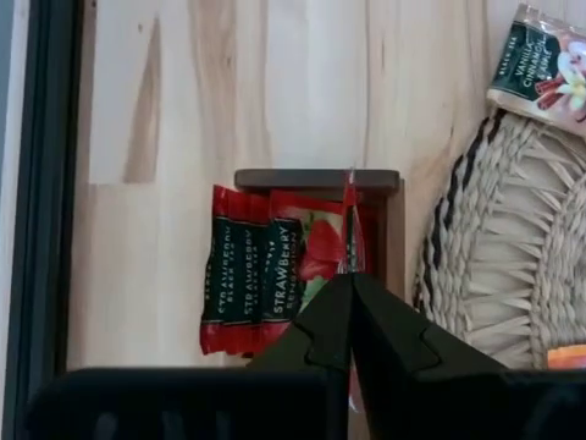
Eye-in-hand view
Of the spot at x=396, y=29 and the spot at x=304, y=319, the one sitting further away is the spot at x=396, y=29.
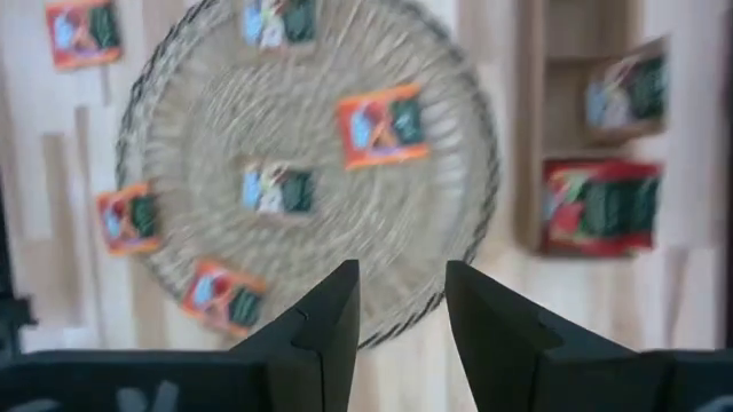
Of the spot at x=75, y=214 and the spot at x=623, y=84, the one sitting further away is the spot at x=75, y=214.
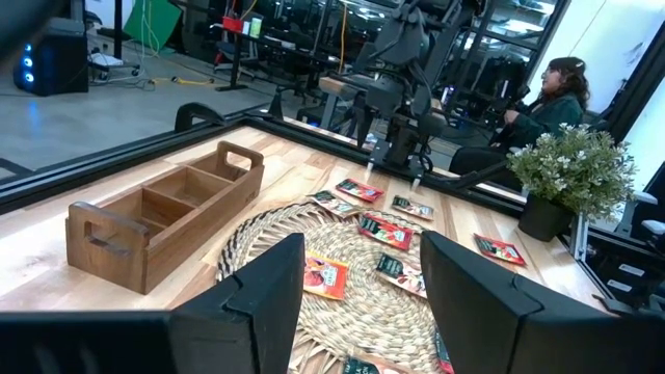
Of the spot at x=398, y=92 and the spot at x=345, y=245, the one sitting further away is the spot at x=398, y=92.
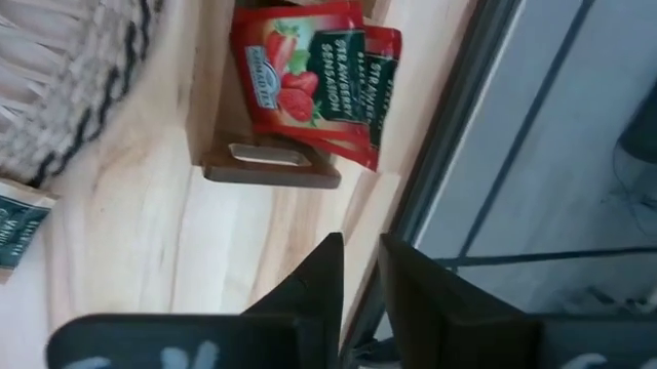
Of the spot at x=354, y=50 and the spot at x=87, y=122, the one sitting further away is the spot at x=87, y=122.
